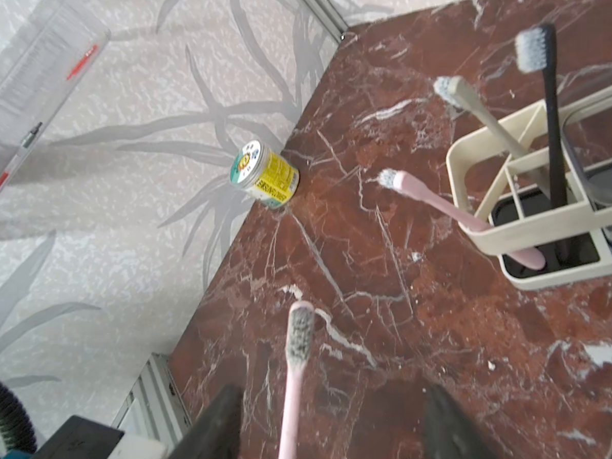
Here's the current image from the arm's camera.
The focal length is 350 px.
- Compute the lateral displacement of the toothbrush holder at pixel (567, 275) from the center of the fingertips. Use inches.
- Around 7.2 in to the right.
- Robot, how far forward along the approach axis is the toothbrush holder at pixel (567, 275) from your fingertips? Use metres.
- 0.156 m ahead.
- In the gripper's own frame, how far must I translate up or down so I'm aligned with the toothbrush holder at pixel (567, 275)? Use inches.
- You'd move 3.1 in down.
